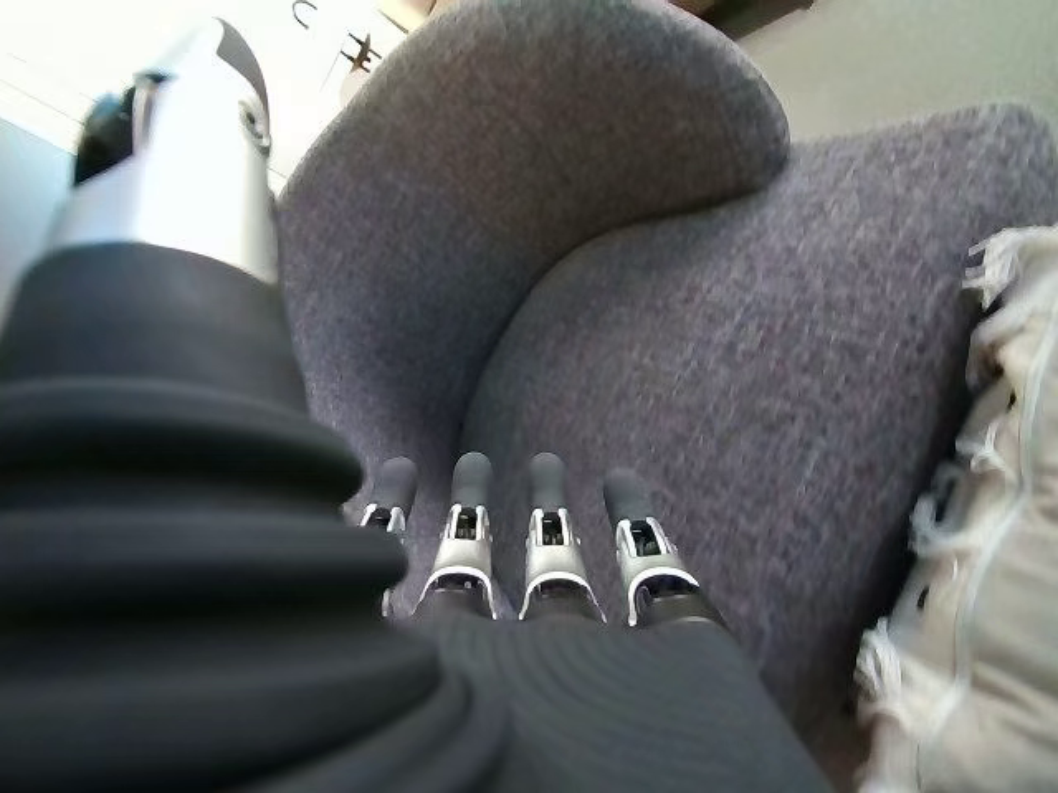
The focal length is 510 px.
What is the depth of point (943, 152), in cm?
39.9
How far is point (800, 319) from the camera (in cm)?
41.6
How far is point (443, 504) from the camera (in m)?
0.682
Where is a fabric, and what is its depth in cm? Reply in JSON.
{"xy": [757, 351], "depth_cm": 43.0}
